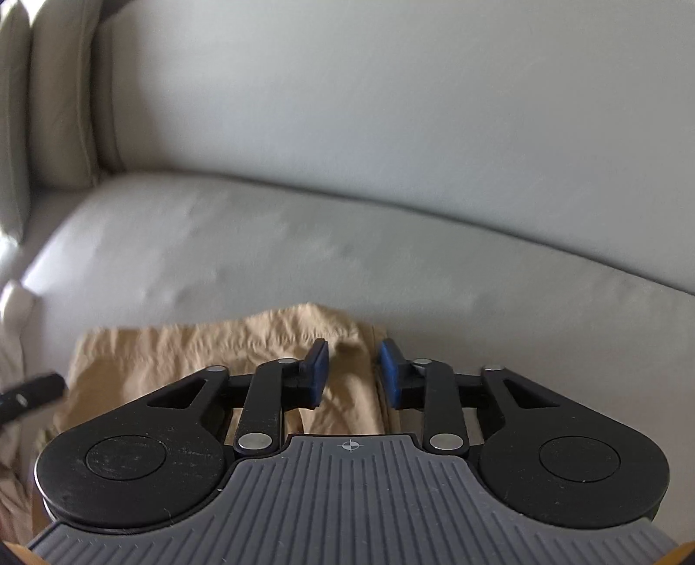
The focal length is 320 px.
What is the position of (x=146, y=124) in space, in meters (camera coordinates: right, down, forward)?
(-0.234, -0.178, 0.278)

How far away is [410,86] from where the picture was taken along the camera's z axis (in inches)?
6.86

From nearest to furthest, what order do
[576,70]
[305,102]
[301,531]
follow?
1. [301,531]
2. [576,70]
3. [305,102]

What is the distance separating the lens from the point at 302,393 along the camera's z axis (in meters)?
0.090

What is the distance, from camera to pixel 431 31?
145 mm

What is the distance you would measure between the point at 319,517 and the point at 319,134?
23.4 centimetres

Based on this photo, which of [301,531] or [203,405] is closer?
[301,531]

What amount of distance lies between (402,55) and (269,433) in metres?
0.202

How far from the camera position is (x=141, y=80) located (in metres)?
0.247

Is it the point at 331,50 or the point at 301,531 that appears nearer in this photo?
the point at 301,531

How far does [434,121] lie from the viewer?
18.4 cm

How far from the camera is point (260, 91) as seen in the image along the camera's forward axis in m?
0.213

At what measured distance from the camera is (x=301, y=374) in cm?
9.8

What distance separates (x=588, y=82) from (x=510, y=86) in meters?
0.049

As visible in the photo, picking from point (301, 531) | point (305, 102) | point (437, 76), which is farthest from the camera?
point (305, 102)

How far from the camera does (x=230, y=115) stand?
0.771 feet

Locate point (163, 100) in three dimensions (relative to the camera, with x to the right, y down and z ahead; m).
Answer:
(-0.196, -0.187, 0.252)

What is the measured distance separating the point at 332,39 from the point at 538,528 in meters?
0.243

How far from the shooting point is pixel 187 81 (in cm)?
22.9

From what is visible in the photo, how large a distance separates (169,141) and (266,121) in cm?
13.6

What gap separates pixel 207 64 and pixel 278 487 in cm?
30.0

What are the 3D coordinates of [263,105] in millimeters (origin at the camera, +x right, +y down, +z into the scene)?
(-72, -138, 220)

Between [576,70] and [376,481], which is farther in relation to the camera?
[576,70]
